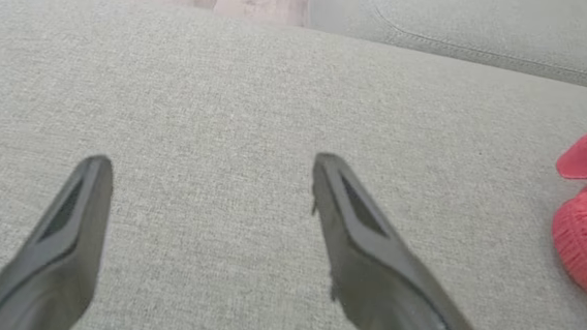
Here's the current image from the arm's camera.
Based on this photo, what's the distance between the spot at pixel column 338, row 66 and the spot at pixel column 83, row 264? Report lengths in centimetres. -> 34.2 centimetres
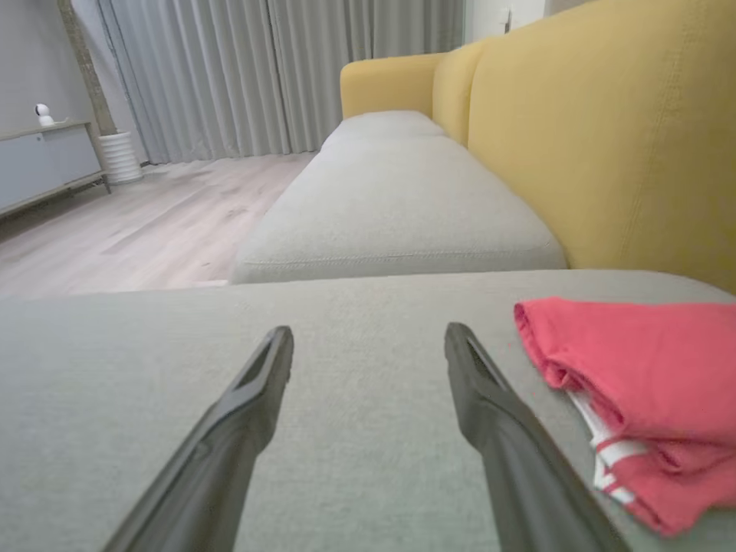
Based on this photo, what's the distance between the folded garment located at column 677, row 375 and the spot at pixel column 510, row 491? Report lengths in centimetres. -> 22.1 centimetres
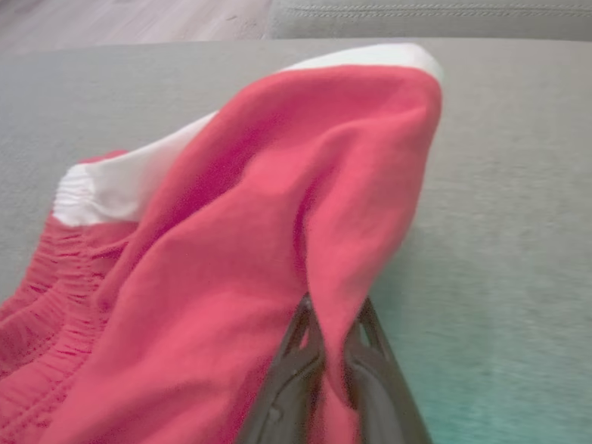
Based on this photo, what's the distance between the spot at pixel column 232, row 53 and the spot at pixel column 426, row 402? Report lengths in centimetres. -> 27.8 centimetres
